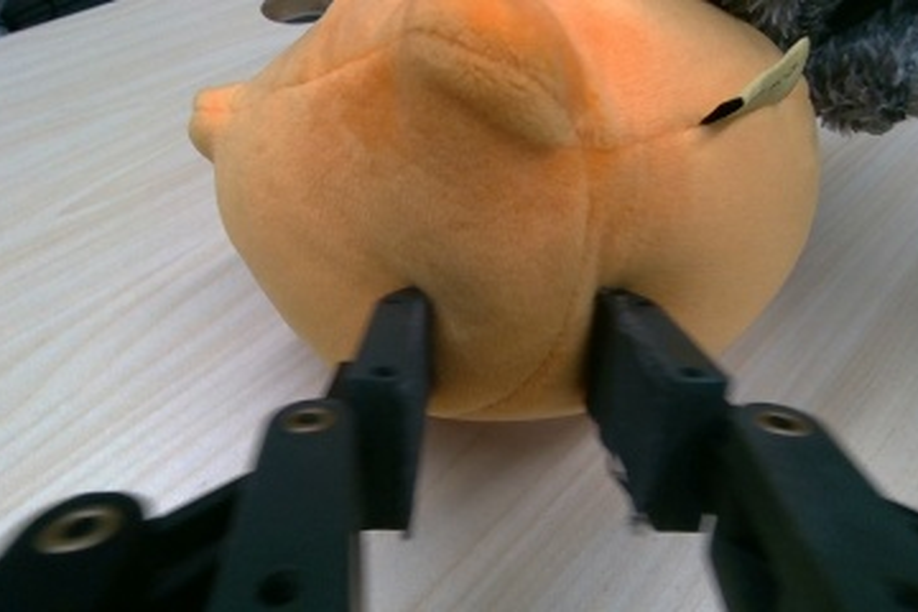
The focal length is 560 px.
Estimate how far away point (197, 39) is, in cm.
30.3
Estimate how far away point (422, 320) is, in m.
0.090
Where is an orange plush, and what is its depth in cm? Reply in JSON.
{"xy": [465, 151], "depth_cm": 8.5}
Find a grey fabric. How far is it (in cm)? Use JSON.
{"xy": [903, 52], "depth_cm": 11.1}
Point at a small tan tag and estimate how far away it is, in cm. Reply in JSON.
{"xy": [771, 85], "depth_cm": 9.2}
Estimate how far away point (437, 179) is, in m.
0.088
